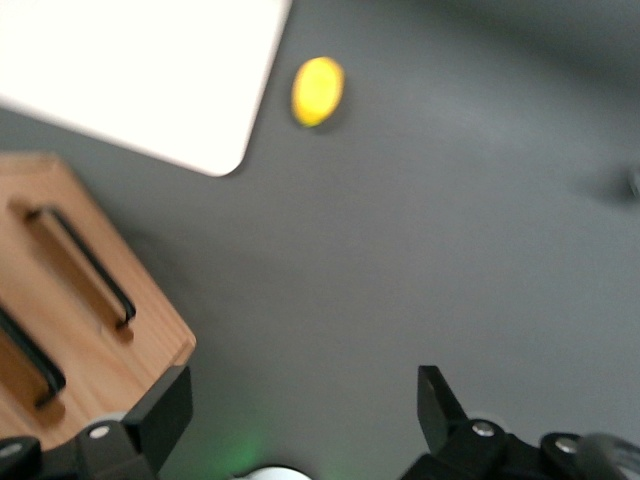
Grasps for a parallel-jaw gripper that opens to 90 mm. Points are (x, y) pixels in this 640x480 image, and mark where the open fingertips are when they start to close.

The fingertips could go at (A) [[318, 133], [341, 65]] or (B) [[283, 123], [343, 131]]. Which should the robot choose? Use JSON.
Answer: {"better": "A", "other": "slips"}

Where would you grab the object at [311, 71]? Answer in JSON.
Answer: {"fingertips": [[291, 87], [343, 102]]}

